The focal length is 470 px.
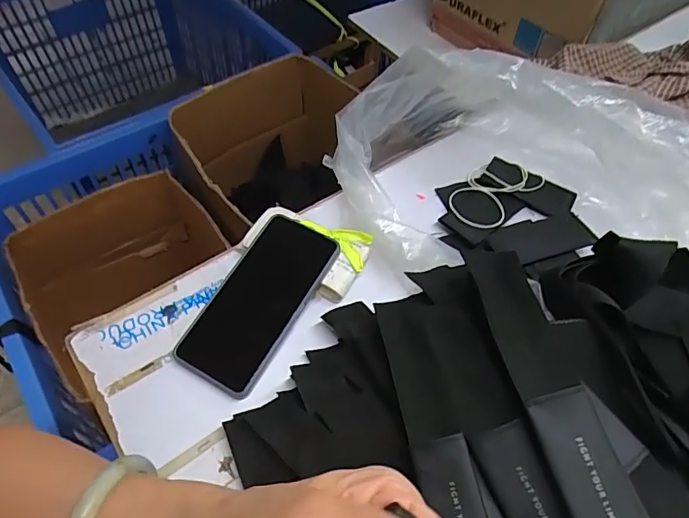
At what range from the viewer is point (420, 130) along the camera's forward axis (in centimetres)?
58.3

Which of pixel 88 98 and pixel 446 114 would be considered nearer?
pixel 446 114

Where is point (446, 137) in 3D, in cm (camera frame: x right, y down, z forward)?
(12.6, -14.9, 59.0)

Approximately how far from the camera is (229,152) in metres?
1.216

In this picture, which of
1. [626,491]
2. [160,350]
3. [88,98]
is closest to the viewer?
[626,491]

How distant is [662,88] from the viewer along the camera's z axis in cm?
61.3

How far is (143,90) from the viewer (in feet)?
5.265

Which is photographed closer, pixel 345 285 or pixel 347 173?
pixel 345 285

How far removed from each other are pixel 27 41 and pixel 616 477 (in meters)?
1.686

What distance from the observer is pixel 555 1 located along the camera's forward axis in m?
1.059

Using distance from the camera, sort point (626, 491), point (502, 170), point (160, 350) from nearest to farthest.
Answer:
point (626, 491) < point (160, 350) < point (502, 170)

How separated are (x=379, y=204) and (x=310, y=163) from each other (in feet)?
2.574

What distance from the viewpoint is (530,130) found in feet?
1.897

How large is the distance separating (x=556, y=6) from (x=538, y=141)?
0.707 metres

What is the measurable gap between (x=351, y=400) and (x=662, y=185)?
362mm

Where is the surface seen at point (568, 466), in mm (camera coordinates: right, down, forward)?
(130, 120, 272)

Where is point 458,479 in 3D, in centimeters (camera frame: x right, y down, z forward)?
(7.2, 13.8, 29.5)

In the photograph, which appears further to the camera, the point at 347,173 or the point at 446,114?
the point at 446,114

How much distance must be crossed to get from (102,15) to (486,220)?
4.611 feet

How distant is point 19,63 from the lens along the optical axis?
1392mm

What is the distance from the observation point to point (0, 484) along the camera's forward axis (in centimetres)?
24.1

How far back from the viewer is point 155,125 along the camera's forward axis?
97.7 centimetres

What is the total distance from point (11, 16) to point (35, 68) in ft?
0.478
